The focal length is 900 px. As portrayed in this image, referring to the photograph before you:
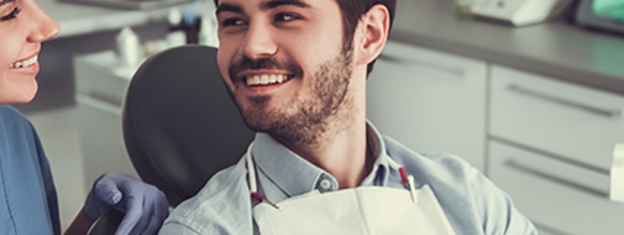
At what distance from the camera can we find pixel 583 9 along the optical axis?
8.28 feet

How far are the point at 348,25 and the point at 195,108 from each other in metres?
0.28

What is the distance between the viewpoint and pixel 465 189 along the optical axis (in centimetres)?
126

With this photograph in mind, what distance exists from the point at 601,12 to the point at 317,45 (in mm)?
1564

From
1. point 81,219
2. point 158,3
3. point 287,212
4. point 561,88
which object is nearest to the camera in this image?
point 287,212

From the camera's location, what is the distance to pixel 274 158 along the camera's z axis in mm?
1181

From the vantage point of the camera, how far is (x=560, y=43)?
7.72 ft

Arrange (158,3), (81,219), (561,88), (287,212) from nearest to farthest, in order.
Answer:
(287,212) → (81,219) → (561,88) → (158,3)

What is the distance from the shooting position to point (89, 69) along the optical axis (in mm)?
2564

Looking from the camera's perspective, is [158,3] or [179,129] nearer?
[179,129]

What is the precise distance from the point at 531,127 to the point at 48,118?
190 cm

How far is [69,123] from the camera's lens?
11.4 feet

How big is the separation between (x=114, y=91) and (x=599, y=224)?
1.32 metres

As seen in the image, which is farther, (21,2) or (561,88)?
(561,88)

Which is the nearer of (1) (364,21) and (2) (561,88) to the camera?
(1) (364,21)

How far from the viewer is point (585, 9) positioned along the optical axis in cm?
252

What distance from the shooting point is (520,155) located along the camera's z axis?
7.68 ft

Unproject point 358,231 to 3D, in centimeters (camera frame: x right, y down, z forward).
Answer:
(6, 14, 114)

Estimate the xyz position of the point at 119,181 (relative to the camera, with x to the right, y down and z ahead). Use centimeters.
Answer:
(-27, 9, 125)

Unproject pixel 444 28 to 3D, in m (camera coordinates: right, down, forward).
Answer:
(0.37, -0.25, 2.51)

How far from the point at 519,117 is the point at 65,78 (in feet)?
5.66

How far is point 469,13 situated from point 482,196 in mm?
1474

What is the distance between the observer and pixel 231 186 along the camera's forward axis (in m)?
1.17
